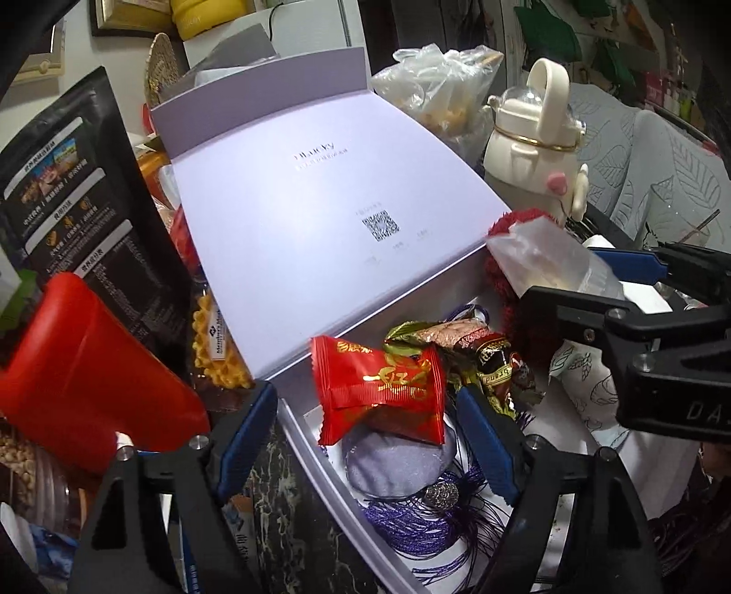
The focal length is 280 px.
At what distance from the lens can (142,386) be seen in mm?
118

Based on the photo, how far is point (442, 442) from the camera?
12.5cm

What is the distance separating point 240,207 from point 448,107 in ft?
0.812

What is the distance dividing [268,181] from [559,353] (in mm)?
220

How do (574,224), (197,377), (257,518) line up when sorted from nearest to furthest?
1. (257,518)
2. (197,377)
3. (574,224)

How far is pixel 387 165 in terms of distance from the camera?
0.196 metres

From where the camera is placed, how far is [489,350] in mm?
125

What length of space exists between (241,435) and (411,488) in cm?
9.4

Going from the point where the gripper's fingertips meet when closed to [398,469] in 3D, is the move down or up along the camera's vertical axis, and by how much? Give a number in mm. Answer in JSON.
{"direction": "down", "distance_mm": 46}

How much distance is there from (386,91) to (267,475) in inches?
14.73

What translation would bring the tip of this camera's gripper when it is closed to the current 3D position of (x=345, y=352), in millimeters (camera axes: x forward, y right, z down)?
(0, -9, -14)

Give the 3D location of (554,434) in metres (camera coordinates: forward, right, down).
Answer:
(0.138, 0.124, 0.082)

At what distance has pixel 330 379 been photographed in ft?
0.405

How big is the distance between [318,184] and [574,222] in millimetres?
331

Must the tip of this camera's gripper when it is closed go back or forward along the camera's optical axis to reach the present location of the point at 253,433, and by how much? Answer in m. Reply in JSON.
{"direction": "back", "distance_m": 0.045}

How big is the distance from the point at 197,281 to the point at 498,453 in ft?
0.784

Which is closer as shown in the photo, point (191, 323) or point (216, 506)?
point (216, 506)

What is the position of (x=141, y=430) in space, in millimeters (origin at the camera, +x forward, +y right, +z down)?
(106, -121, 67)

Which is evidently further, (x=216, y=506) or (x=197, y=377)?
(x=197, y=377)

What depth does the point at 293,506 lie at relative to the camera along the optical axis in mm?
140

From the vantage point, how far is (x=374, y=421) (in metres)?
0.124

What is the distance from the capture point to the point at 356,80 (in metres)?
0.229

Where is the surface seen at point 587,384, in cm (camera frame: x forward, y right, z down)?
(11.6, 12.5, 4.3)

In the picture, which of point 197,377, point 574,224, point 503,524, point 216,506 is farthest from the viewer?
point 574,224

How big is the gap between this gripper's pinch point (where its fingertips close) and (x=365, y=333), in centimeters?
3.6

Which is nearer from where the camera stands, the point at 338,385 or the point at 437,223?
the point at 338,385

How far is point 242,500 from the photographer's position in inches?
5.23
